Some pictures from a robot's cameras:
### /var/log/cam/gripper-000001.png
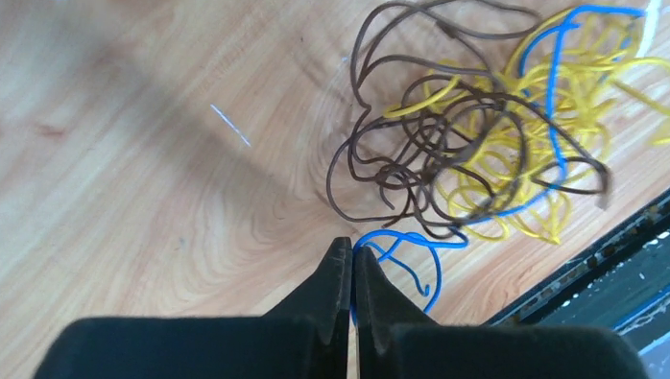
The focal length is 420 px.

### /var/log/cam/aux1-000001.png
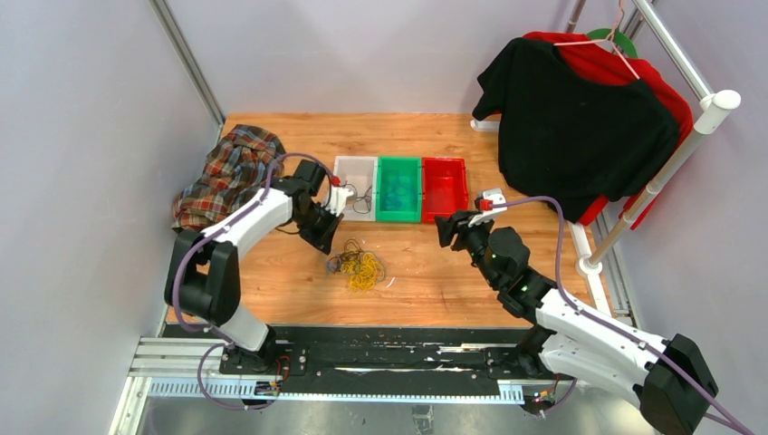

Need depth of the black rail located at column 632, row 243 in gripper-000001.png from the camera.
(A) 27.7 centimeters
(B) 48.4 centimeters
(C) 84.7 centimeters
(A) 27.7 centimeters
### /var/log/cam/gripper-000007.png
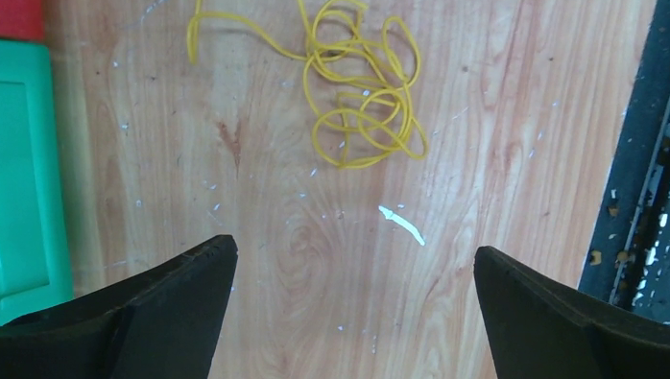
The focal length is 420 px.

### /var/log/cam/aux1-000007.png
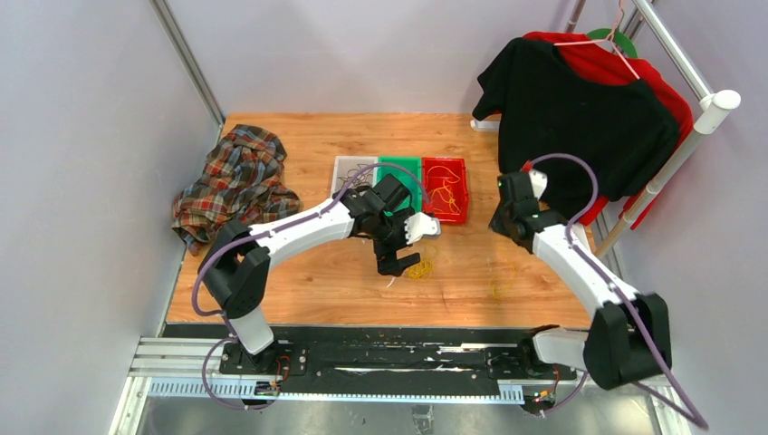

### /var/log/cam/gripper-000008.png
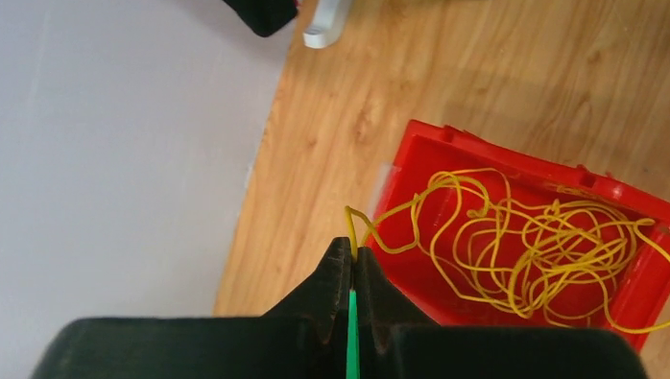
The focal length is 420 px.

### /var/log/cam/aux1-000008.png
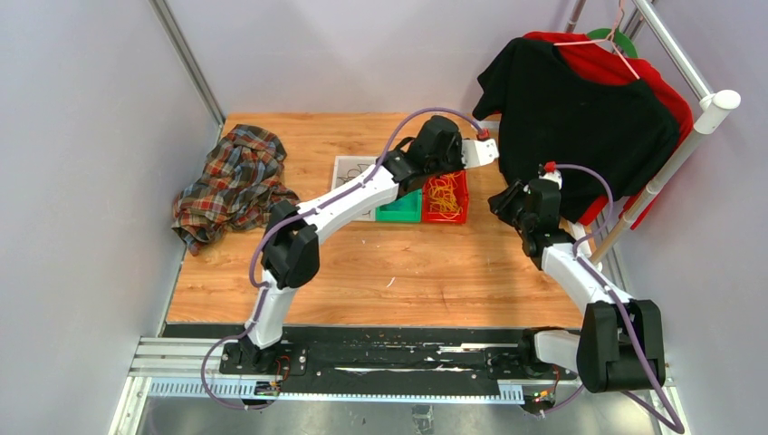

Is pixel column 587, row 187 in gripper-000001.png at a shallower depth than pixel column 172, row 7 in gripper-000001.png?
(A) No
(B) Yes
(A) No
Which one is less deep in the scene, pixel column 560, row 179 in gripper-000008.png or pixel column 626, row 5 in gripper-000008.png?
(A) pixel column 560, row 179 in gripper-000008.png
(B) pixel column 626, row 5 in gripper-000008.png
(A) pixel column 560, row 179 in gripper-000008.png
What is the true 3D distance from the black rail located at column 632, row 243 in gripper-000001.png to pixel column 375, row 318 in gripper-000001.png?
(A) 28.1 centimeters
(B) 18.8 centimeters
(A) 28.1 centimeters
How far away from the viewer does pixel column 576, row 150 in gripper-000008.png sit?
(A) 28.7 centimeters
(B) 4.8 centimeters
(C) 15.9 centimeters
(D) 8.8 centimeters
(A) 28.7 centimeters
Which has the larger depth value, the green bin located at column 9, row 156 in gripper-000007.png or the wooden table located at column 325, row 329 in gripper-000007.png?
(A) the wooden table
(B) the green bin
(A) the wooden table
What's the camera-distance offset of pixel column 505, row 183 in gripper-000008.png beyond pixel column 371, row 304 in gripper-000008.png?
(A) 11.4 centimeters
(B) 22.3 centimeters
(B) 22.3 centimeters
